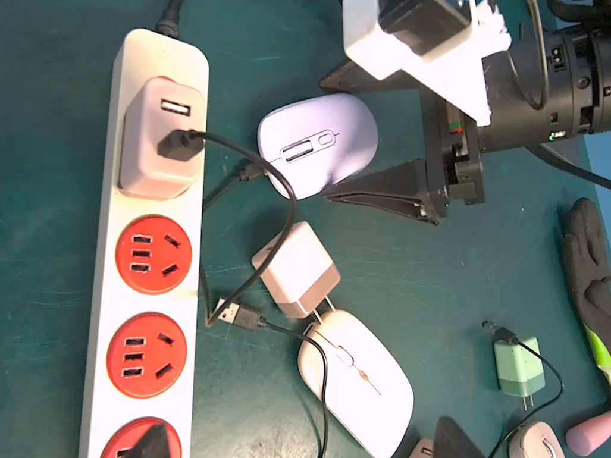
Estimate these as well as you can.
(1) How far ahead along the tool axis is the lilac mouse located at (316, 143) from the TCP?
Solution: 188 millimetres
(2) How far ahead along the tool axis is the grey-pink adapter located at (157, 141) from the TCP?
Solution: 91 millimetres
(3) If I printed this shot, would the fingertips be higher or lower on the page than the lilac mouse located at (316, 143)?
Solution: lower
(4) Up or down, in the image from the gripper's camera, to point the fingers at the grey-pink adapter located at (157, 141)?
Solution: up
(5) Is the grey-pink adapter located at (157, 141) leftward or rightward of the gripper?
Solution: left
